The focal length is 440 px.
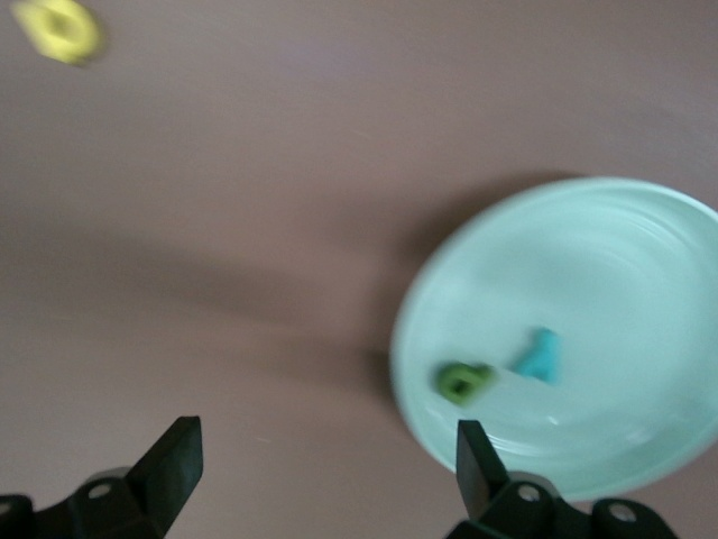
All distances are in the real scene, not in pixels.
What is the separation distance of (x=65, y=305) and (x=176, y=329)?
68 millimetres

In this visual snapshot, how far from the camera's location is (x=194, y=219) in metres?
0.242

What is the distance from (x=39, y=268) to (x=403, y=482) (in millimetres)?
267

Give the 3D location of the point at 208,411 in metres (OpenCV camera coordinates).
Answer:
(-0.101, 0.092, 0.284)

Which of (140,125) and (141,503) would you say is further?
(140,125)

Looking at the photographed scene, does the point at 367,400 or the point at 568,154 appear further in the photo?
the point at 367,400

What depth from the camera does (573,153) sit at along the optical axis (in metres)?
0.225

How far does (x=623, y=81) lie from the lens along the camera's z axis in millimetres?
214

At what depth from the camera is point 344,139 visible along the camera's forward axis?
226 millimetres

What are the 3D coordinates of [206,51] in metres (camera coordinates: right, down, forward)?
(-0.077, -0.109, 0.214)

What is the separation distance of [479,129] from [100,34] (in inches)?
7.68

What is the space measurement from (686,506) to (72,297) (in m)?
0.428

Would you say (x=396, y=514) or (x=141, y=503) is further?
(x=396, y=514)

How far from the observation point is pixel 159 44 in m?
0.213

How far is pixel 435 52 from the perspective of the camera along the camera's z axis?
0.694 feet

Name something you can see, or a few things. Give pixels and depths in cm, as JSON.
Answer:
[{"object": "green plate", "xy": [628, 236], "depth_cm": 23.3}, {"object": "yellow loop letter", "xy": [62, 28], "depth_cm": 20.7}, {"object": "dark green letter", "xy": [465, 382], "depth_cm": 26.5}]

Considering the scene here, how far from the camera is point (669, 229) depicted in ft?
0.741

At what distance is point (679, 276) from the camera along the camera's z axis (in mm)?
239
